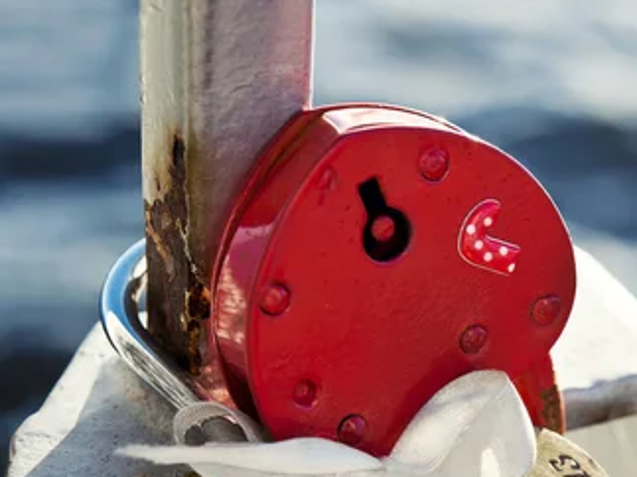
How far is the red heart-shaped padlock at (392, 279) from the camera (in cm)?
58.1
